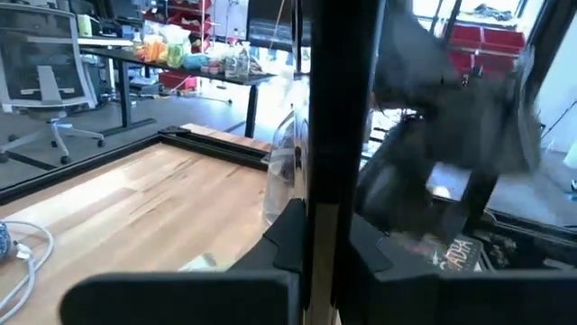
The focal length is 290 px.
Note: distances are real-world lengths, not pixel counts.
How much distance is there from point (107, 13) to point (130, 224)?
4.17 metres

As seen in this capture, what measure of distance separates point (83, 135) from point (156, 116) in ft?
3.06

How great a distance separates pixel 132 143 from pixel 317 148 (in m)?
0.72

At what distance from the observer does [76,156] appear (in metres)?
2.38

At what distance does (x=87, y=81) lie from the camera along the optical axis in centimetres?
240.6

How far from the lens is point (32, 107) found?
214.1cm

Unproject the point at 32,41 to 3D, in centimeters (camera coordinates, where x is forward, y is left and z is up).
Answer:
(211.4, 189.1, 90.6)

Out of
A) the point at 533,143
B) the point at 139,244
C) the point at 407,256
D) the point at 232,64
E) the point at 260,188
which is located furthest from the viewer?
the point at 232,64

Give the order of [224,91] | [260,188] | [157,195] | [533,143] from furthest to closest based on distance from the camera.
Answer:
1. [224,91]
2. [260,188]
3. [157,195]
4. [533,143]

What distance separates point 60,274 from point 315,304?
15.56 inches

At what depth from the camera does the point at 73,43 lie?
7.548 feet

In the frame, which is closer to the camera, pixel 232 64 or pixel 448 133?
pixel 448 133

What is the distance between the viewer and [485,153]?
20.8 centimetres

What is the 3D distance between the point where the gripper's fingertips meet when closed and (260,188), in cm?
50.7

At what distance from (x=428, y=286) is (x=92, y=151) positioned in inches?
119.33

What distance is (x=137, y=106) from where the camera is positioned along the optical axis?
371.6 centimetres

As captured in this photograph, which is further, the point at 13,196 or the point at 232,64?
the point at 232,64

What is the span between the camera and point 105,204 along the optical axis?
48.1 cm

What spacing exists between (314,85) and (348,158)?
0.060ft

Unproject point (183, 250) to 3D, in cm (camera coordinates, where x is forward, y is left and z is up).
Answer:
(41.2, 15.2, -12.1)

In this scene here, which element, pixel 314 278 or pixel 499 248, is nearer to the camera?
pixel 314 278

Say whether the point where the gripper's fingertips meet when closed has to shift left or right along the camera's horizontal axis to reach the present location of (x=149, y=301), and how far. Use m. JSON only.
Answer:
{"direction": "left", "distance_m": 0.027}

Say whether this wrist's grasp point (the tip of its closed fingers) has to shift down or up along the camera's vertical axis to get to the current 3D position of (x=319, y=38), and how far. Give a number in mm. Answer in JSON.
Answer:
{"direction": "up", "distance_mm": 44}

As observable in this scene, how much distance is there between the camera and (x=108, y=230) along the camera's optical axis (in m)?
0.43

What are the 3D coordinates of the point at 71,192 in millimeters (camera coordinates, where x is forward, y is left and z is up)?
(495, 375, -47)

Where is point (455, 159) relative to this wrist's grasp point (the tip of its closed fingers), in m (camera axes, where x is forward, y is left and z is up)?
(0.111, -0.115, 0.024)

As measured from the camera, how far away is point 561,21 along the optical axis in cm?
43.8
